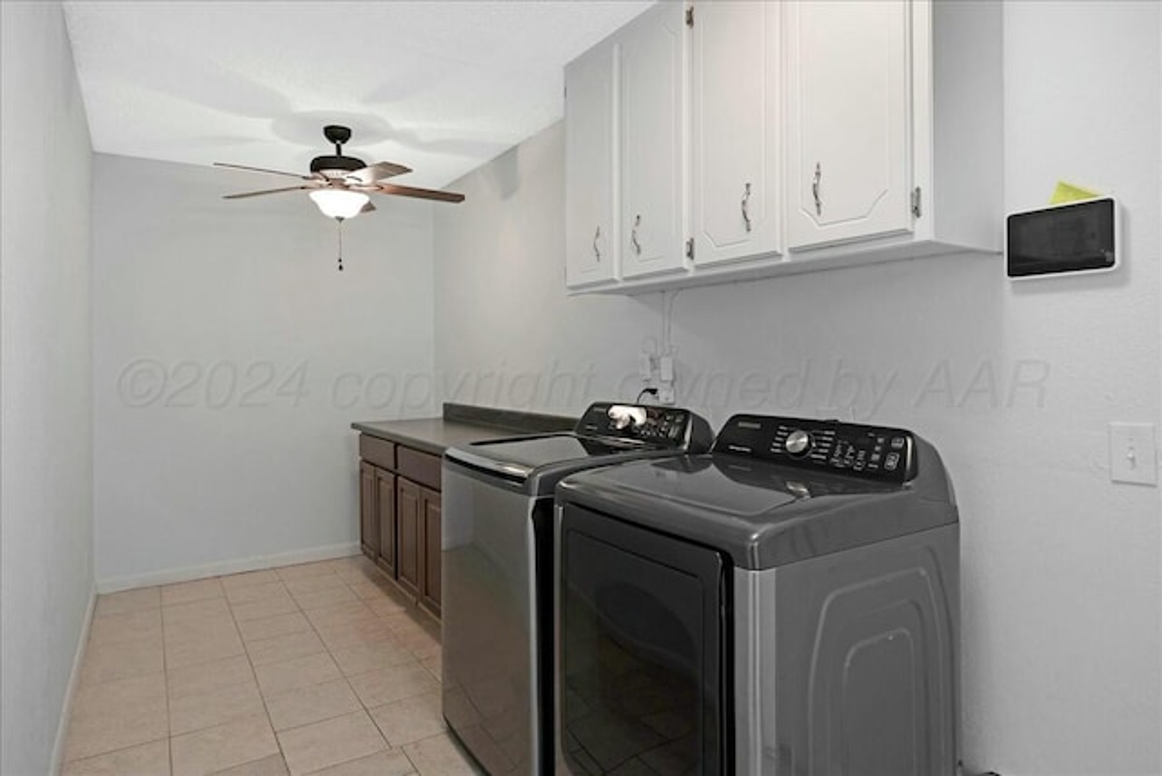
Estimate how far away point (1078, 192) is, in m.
1.566
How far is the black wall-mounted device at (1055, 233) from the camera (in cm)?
156.7
